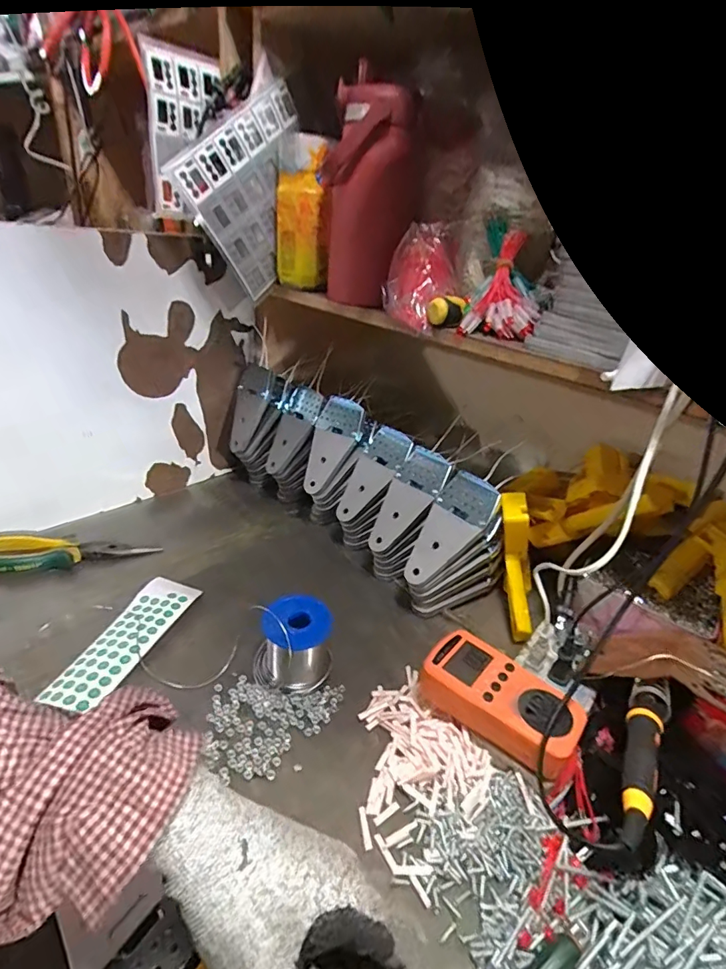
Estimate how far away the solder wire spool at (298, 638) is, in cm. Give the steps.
Edge pixels: (297, 594), (297, 694)
Real size: about 9.6 cm
Apparent size = 694 - 594 = 100 px
Focal length: about 470 px
Distance = focal length * real size / apparent size = 470 * 9.6 / 100 = 45.1 cm
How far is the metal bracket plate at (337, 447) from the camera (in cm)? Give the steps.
Edge pixels: (353, 401), (307, 494)
Real size: about 14.7 cm
Apparent size = sqrt((353 - 307)^2 + (494 - 401)^2) = 104 px
Distance = focal length * real size / apparent size = 470 * 14.7 / 104 = 66.4 cm
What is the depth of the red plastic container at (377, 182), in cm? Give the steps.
Edge pixels: (365, 60), (352, 307)
Real size: about 28.7 cm
Apparent size = sqrt((365 - 352)^2 + (307 - 60)^2) = 247 px
Distance = focal length * real size / apparent size = 470 * 28.7 / 247 = 54.6 cm
